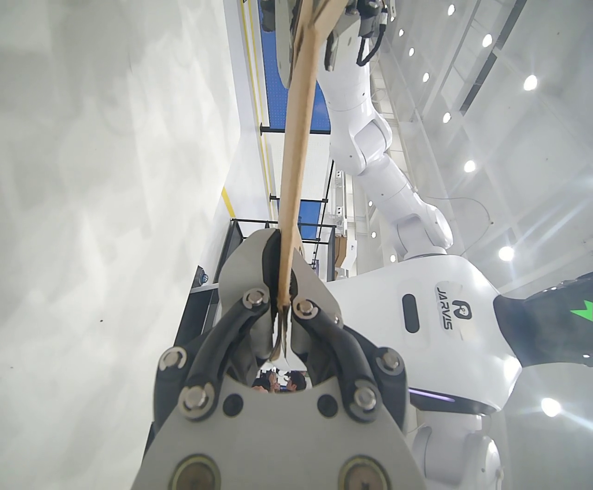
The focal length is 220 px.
Prompt: Compared with the spot at pixel (161, 94), is the spot at pixel (268, 131) farther from the camera? True or false?
Response: true

Prompt: Can you tell if the spot at pixel (377, 364) is closer to the camera than the spot at pixel (230, 169)? True or false?
Response: true

Prompt: Measure the spot at pixel (151, 380) to the spot at pixel (274, 125), straight line.
Response: Around 11.2 feet.

Prompt: Of the spot at pixel (452, 213) and the spot at pixel (274, 125), which has the smaller depth?
Response: The spot at pixel (274, 125) is closer.

Prompt: The spot at pixel (151, 380) is how far from the camera?
Response: The depth is 1.0 feet.

